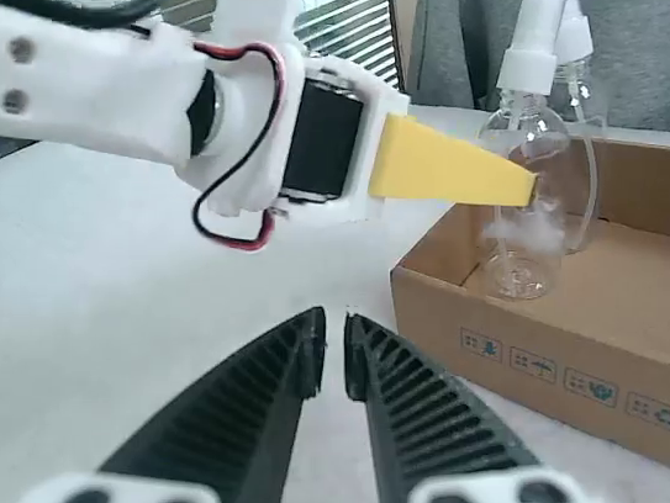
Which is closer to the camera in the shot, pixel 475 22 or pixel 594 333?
pixel 594 333

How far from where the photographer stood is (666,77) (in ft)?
1.25

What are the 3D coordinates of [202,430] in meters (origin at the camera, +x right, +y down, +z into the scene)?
(-0.021, 0.029, 0.092)

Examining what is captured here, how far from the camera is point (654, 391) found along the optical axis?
7.38 inches

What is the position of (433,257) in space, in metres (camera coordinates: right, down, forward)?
(0.048, 0.003, 0.269)

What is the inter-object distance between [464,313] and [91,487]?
0.18m

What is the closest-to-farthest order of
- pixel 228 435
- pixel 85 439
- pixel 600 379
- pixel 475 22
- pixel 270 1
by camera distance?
1. pixel 228 435
2. pixel 270 1
3. pixel 600 379
4. pixel 85 439
5. pixel 475 22

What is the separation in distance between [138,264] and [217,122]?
253 mm

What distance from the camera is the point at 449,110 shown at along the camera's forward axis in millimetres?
534

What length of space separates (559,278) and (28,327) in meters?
0.31

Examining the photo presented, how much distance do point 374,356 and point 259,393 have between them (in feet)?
0.09

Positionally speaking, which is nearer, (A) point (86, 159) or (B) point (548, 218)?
(B) point (548, 218)

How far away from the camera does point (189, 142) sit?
0.467 ft

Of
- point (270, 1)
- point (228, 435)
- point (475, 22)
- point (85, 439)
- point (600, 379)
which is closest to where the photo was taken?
point (228, 435)

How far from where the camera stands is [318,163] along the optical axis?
160mm

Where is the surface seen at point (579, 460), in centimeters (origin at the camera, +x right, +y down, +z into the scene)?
(9.4, 8.1, 21.4)

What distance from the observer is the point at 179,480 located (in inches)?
3.21

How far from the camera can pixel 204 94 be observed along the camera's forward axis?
0.468ft

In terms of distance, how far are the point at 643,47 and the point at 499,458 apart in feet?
1.28

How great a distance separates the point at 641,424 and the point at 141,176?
0.41m

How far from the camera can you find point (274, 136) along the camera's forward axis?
146 millimetres

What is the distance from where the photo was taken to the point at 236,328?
30.5 cm

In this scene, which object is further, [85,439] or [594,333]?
[85,439]
